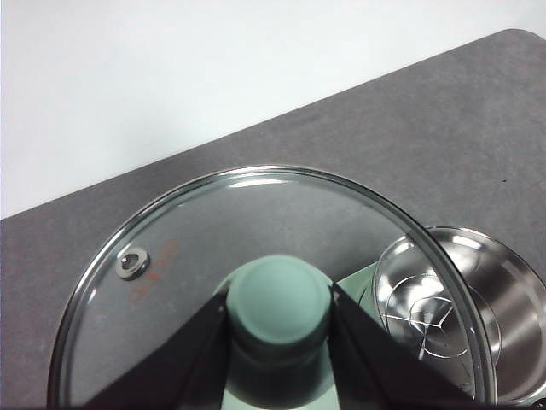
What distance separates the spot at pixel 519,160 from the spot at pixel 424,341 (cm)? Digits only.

37.7

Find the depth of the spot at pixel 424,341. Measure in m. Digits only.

0.397

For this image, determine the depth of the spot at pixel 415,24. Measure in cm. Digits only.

67.0

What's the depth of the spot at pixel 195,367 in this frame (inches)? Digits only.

3.2

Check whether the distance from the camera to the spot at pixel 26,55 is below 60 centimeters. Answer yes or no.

yes

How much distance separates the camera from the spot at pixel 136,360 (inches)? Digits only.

5.8

